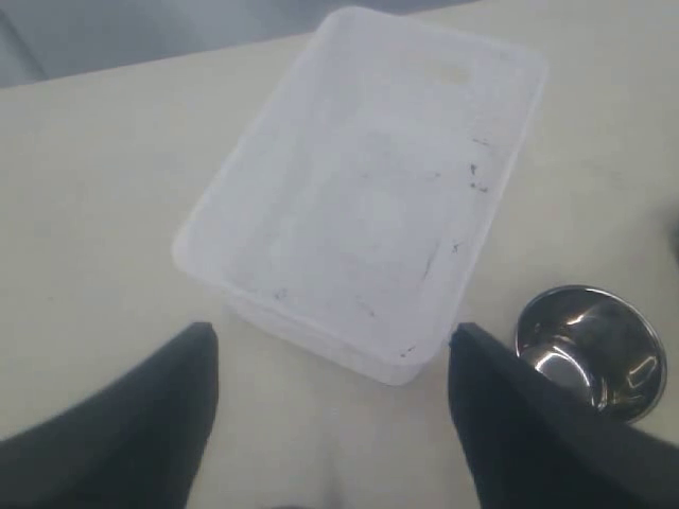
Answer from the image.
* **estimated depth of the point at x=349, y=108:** 17.3 inches.
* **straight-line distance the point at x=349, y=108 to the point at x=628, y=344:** 10.8 inches.
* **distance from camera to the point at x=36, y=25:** 29.2 inches.
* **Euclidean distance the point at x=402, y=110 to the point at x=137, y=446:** 15.5 inches.
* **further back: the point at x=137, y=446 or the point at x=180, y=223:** The point at x=180, y=223.
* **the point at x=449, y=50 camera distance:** 14.8 inches.
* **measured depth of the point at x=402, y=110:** 17.1 inches.
